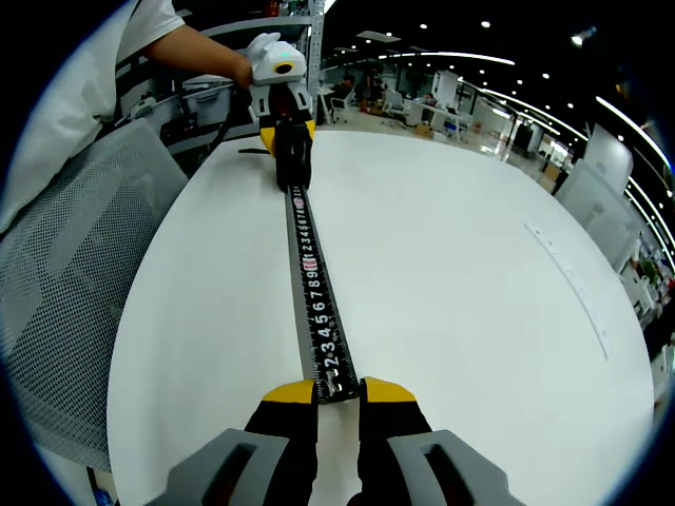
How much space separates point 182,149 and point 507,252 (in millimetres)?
1388

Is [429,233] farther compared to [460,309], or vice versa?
[429,233]

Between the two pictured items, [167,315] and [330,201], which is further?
[330,201]

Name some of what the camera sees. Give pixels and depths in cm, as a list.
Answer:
- distant case [292,158]: 26.3 cm
- blade [311,286]: 16.7 cm

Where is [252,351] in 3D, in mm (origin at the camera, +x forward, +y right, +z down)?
(132, -58, 56)

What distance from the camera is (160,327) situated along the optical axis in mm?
130

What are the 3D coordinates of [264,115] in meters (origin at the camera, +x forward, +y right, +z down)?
(0.280, -0.121, -0.239)

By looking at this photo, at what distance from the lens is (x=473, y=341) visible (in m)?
0.145

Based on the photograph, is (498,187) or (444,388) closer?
(444,388)

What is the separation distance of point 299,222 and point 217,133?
3.742 ft

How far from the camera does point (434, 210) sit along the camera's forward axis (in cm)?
27.9

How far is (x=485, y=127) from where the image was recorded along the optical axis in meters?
3.860

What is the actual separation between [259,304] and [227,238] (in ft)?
0.306

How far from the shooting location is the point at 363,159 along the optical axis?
392 mm

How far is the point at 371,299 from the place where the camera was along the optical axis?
6.69 inches

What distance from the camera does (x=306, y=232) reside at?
0.212m

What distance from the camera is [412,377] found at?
127mm

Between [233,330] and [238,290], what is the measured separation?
36 mm
